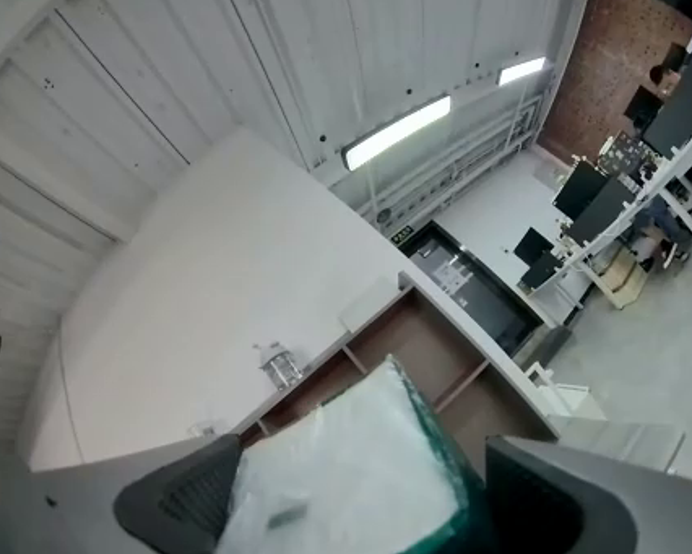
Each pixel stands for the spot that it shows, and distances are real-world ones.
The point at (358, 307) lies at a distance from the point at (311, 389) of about 11.3 inches.
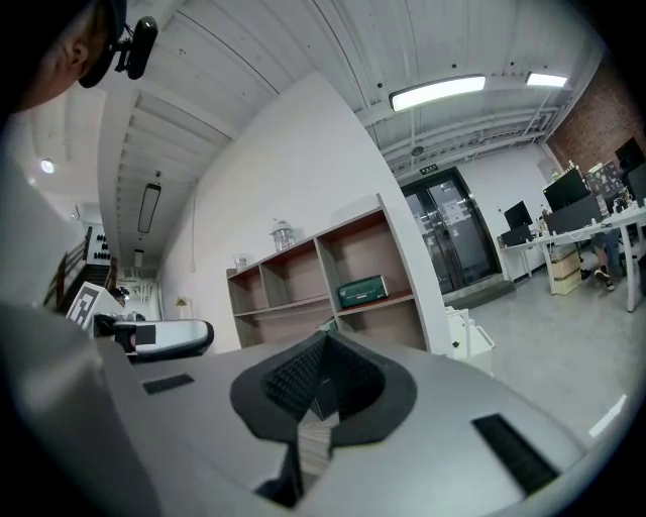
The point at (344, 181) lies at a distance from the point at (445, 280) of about 122.4 inches.
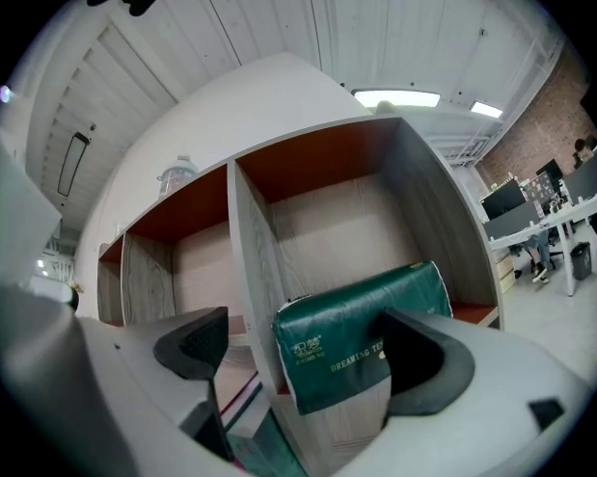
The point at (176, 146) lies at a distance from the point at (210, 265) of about 23.4 inches.
